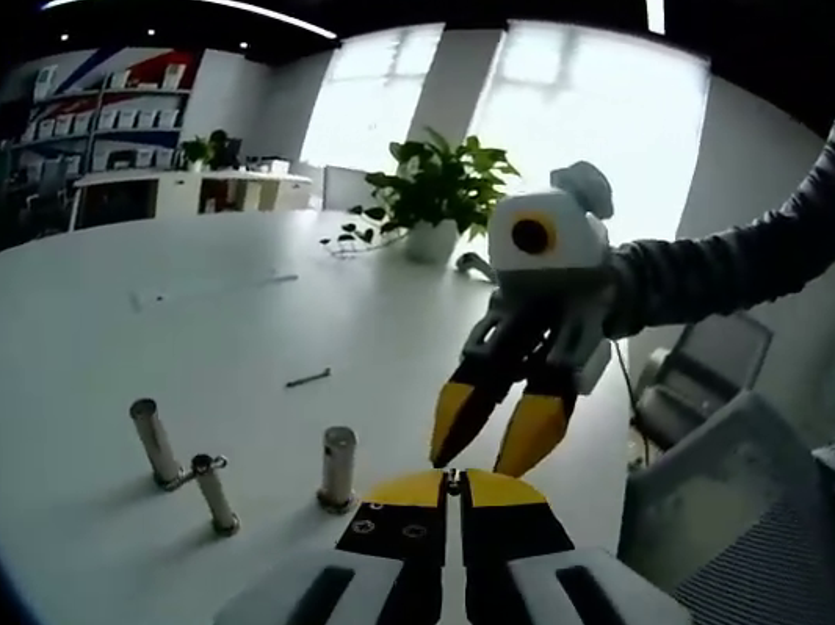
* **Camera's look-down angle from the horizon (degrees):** 22
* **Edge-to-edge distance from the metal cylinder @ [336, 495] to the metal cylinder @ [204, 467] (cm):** 5.7
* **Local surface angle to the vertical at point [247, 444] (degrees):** 90
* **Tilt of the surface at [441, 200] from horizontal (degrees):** 63
